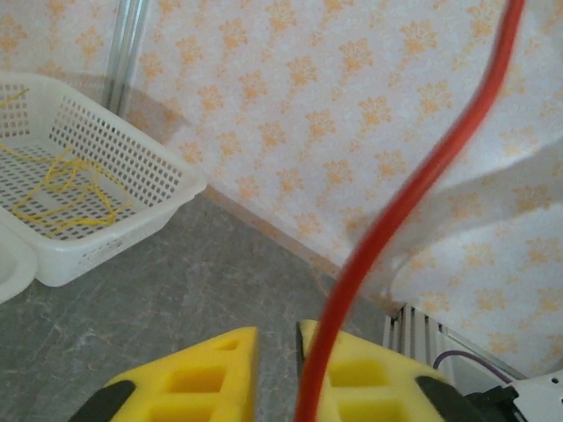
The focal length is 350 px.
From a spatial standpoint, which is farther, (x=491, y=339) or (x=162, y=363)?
(x=491, y=339)

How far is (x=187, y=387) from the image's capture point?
7.1 cm

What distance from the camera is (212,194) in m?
0.73

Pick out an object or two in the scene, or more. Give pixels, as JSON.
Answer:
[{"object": "red cable", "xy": [413, 193]}, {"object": "yellow cable", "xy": [70, 189]}, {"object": "white basket", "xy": [167, 189]}]

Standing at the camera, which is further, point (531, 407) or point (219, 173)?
point (219, 173)

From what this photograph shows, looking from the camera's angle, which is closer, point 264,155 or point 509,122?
point 509,122

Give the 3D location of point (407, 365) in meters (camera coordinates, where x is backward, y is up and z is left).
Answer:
(-0.067, -0.030, -0.025)

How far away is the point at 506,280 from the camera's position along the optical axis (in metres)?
0.60

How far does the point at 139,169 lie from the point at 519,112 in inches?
22.96

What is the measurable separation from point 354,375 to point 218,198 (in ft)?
2.21

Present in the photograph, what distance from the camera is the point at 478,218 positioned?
0.58m

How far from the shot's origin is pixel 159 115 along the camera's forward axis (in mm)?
721

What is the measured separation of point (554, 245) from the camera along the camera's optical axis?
555mm

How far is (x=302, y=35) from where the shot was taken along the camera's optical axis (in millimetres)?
573

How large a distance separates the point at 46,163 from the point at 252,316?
1.316 feet

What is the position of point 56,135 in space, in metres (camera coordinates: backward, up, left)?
(-0.576, 0.128, 0.370)

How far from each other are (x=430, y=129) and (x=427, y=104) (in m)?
0.04

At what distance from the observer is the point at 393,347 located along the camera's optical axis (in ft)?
1.91
